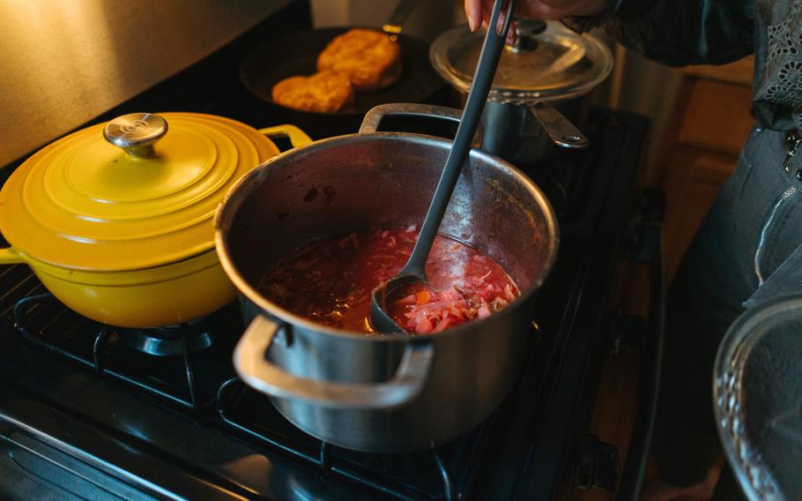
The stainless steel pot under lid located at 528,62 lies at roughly 96.9 cm from the camera.
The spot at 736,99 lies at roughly 124.0 cm from the camera.
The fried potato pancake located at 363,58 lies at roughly 108.3 cm from the camera.
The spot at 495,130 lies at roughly 91.6 cm from the camera.
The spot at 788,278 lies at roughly 78.7 cm from the camera.
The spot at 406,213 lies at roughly 81.3 cm from the camera.
